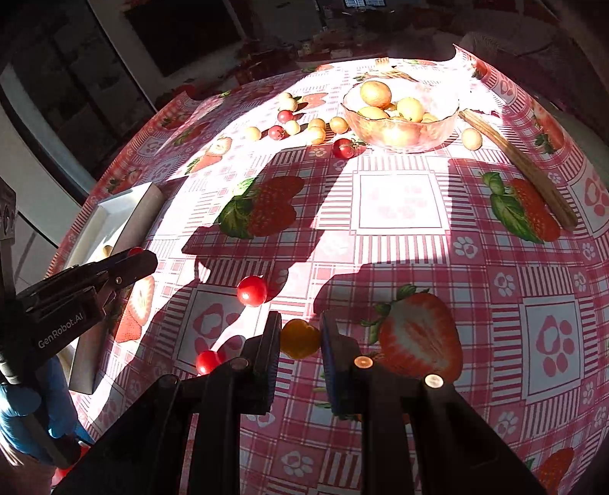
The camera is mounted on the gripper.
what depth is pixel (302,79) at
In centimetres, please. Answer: around 43.8 centimetres
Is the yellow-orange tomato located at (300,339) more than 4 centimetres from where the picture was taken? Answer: yes
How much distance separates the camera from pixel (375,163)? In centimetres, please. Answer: around 21.3 centimetres
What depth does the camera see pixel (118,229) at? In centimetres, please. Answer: around 29.5 centimetres
